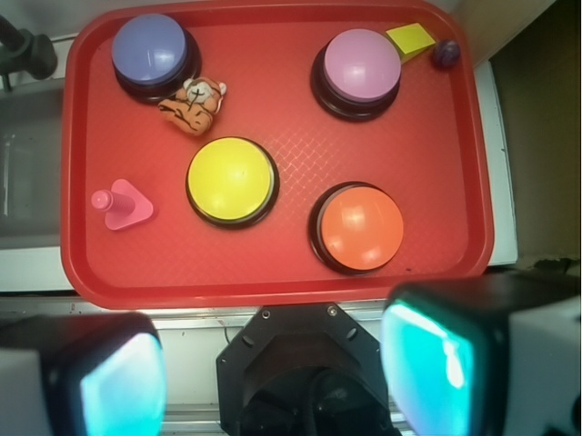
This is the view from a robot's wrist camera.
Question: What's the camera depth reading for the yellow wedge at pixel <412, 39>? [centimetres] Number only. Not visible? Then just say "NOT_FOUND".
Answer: 29.5

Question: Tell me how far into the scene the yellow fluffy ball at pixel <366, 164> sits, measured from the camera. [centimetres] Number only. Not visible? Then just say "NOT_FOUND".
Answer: NOT_FOUND

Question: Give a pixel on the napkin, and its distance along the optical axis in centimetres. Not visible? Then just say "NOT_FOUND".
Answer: NOT_FOUND

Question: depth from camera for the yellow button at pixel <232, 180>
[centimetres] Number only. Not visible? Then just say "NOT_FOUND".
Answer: 25.9

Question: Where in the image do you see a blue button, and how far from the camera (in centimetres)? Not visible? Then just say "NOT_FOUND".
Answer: <149, 50>, 26.9 centimeters

